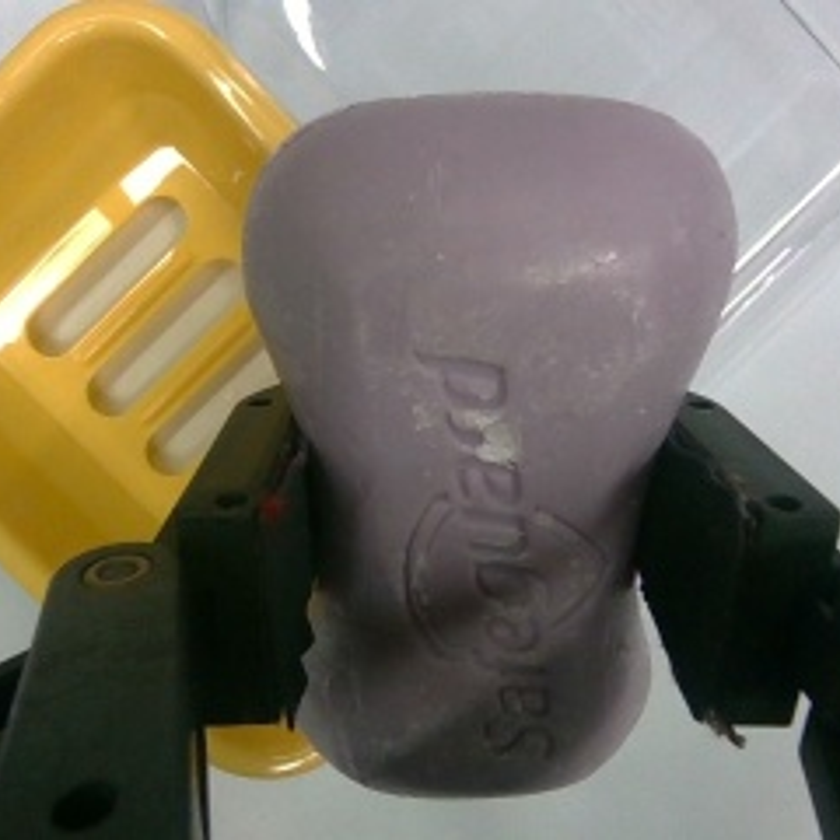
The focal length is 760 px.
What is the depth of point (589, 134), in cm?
7.5
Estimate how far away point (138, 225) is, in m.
0.156
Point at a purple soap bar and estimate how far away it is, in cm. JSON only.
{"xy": [488, 250], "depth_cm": 7.1}
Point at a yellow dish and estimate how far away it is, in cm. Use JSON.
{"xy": [29, 337], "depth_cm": 15.8}
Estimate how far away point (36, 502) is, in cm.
14.7
